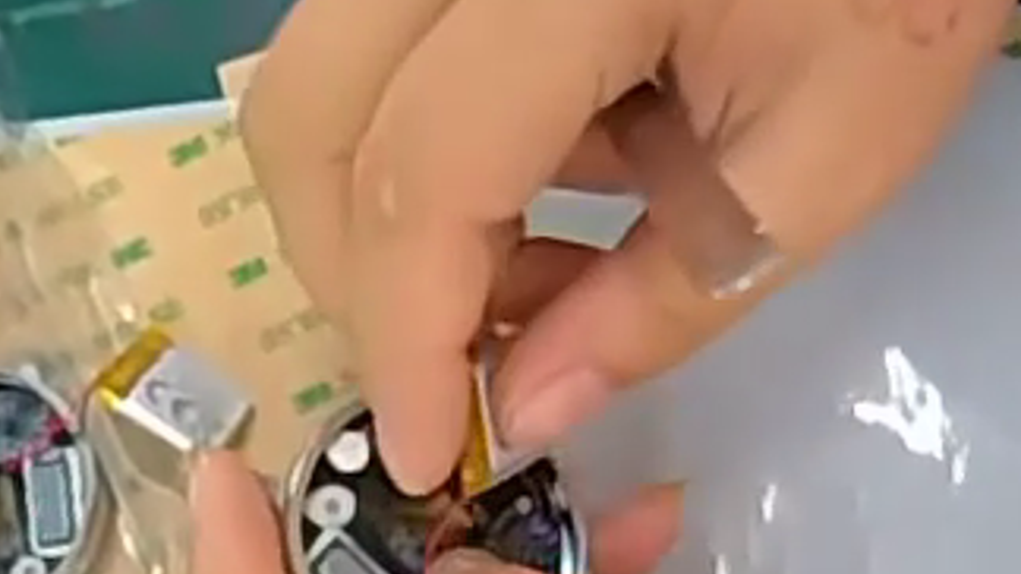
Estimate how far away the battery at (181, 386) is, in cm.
30.4
